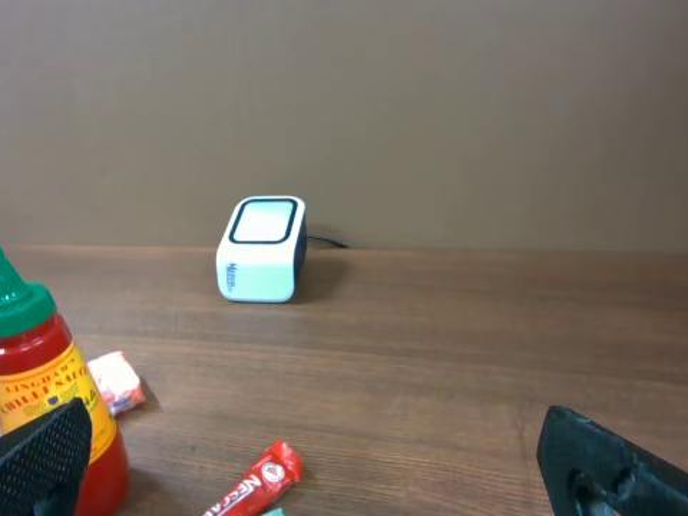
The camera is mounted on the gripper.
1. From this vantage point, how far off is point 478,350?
43.0 centimeters
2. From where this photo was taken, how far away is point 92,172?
66.1 centimeters
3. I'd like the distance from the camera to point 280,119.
59.1 centimeters
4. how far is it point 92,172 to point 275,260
36.2 centimeters
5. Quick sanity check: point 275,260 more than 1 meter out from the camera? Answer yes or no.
no
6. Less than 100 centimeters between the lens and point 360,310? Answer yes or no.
yes
